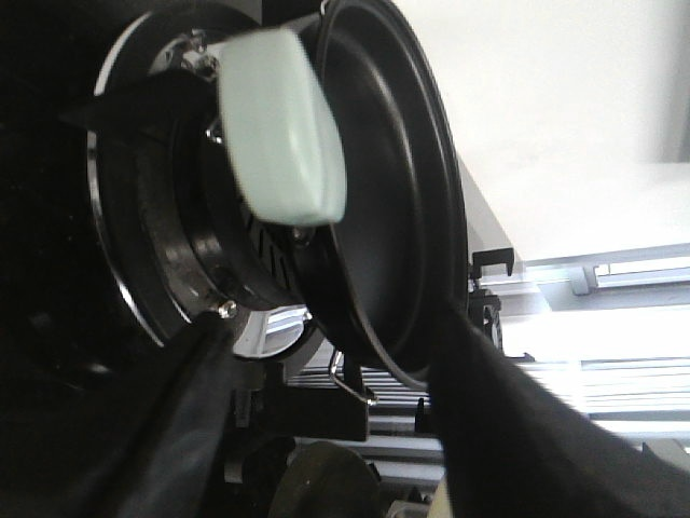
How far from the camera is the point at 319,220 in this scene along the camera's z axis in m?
0.110

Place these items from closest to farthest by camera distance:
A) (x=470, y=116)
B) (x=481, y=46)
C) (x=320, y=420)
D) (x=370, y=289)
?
(x=320, y=420), (x=370, y=289), (x=481, y=46), (x=470, y=116)

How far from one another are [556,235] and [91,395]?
107.9 cm

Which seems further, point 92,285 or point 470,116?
point 470,116

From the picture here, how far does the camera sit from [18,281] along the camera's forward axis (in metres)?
0.159

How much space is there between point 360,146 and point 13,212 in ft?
0.522

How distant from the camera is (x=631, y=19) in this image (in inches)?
20.13

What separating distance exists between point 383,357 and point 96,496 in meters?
0.123

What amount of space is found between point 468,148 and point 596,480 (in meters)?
0.718

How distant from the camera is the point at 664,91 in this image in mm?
613

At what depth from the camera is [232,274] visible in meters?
0.215

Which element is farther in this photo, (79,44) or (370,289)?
(370,289)

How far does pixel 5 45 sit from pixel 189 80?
6.8cm

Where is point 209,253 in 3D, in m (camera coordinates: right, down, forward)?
(-0.054, 0.007, 0.209)

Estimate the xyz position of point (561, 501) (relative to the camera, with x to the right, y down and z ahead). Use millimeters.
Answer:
(28, 34, 68)

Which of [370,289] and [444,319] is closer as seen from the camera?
[444,319]

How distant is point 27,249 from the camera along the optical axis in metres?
0.163

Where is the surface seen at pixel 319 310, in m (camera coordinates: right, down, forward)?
(-0.009, 0.025, 0.172)

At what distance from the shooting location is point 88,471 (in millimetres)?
65

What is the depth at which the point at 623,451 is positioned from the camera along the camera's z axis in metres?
0.072

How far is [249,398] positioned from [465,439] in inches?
6.41

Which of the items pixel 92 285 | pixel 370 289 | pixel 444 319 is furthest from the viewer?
pixel 370 289

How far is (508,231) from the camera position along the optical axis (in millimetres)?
1048
